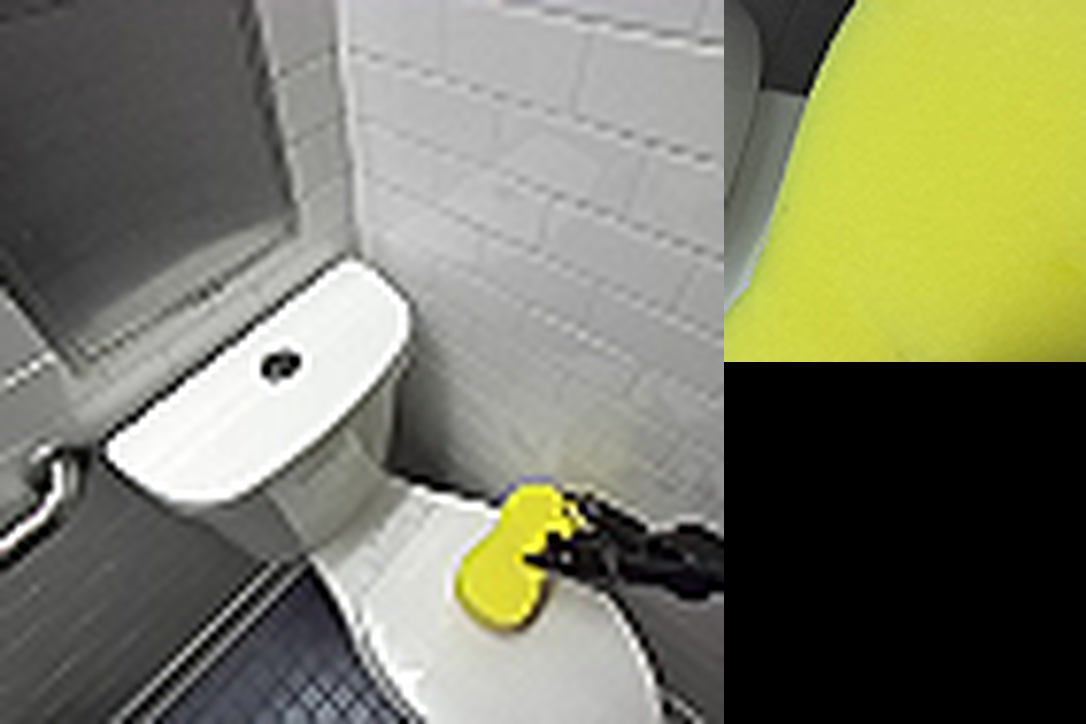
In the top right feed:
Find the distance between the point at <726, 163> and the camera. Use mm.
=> It's roughly 369 mm from the lens.
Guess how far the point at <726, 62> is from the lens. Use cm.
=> It's about 34.9 cm away.
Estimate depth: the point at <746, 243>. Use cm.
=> It's 37.3 cm away.
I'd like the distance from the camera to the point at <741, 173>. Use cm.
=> 38.7 cm.
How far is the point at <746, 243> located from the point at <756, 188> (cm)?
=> Around 4.9 cm, point to point.
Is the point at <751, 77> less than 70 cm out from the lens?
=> Yes
